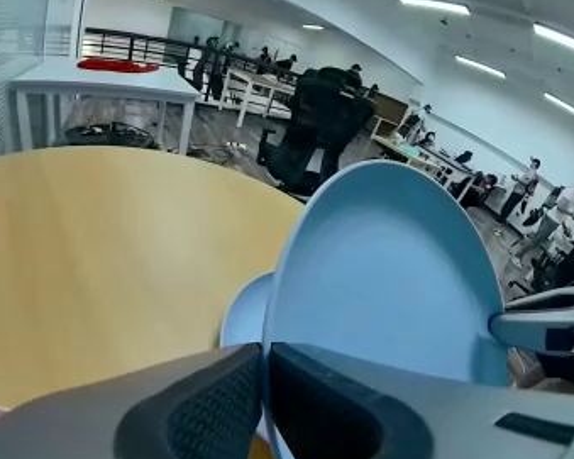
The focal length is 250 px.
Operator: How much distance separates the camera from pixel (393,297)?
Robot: roughly 16.0 centimetres
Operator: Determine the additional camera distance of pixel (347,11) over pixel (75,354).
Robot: roughly 393.2 centimetres
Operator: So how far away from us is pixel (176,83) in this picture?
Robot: roughly 139.5 centimetres
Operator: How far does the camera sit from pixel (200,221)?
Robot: roughly 43.5 centimetres
